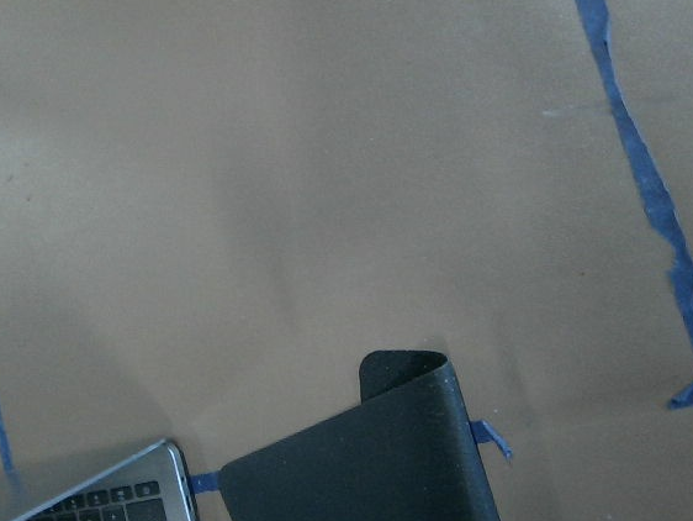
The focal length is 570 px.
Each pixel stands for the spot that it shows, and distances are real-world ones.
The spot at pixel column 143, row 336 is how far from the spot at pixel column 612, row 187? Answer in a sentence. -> I get 248 millimeters.
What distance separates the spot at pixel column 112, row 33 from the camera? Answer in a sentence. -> I'd estimate 324 millimeters.
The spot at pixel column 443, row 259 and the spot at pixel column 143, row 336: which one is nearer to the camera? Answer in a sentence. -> The spot at pixel column 443, row 259 is closer to the camera.
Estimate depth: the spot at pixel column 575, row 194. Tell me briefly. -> Approximately 226 millimeters.
